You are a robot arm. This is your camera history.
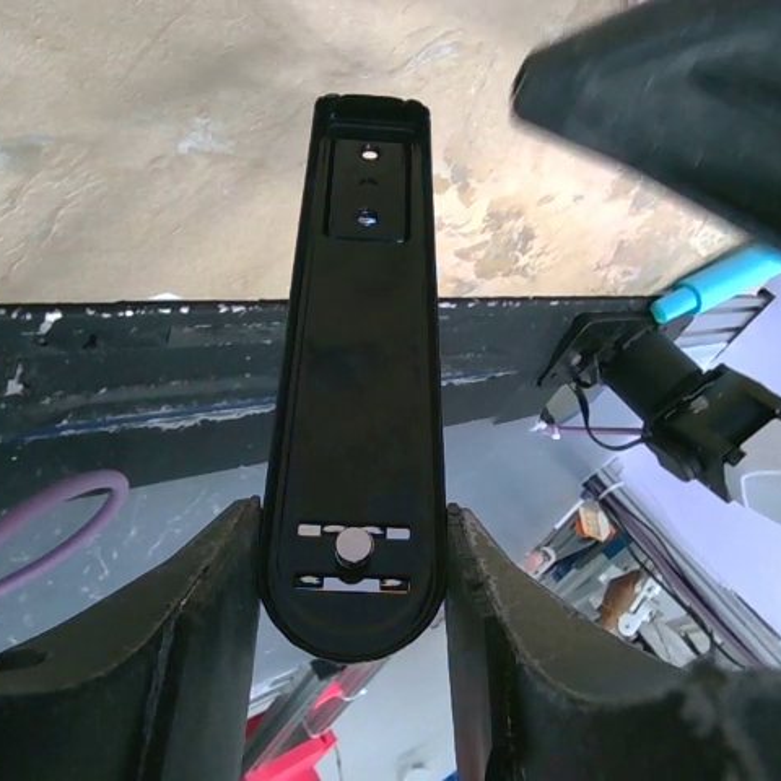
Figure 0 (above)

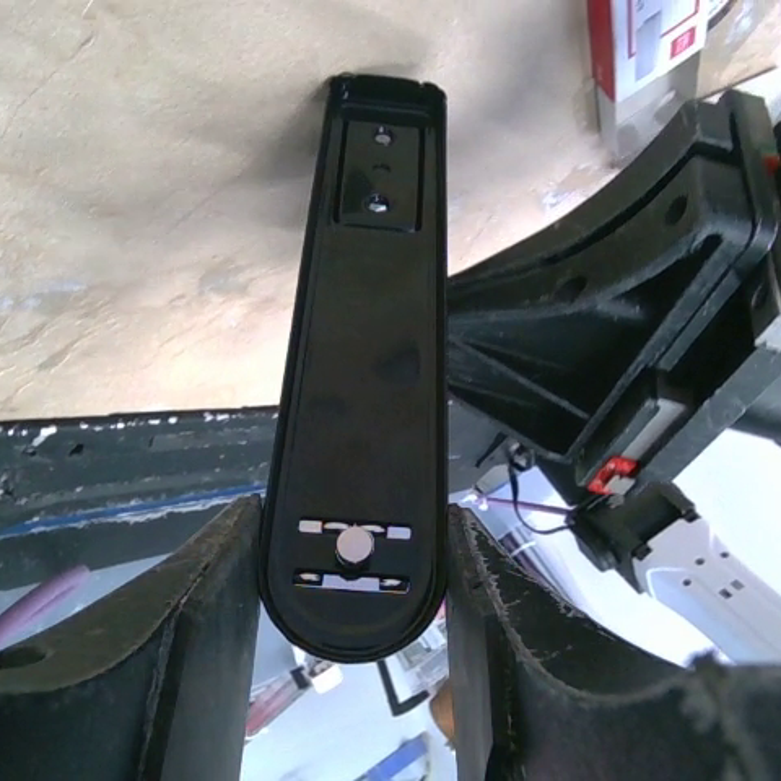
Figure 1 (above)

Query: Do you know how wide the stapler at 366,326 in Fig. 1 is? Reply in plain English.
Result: I'd estimate 1.4 in.
